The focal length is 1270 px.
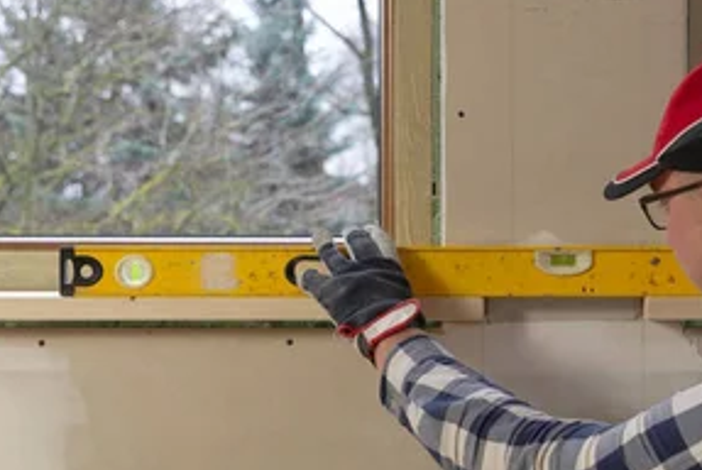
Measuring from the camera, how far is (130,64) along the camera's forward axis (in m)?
1.88

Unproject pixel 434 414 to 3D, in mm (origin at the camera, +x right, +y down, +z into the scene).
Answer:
(90, 196, 1383)

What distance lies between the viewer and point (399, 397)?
4.78 ft

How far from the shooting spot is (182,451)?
5.66ft

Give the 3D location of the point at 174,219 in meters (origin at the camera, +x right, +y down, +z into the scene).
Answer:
(-0.25, -0.02, 1.88)

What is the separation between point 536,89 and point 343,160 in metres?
0.31

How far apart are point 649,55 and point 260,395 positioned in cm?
69

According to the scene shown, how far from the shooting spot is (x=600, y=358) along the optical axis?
1.69 m

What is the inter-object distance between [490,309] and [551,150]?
23 cm

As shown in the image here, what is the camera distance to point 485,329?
66.6 inches

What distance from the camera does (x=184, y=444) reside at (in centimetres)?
172

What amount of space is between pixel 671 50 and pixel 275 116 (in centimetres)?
57

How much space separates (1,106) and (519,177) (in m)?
0.75

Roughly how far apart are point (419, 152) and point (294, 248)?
228 millimetres

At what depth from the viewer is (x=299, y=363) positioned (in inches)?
67.4

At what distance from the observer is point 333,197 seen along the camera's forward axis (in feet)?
6.08

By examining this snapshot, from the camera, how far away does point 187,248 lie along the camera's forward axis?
5.61 feet

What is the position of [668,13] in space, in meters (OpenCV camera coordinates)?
(0.42, -0.30, 1.69)
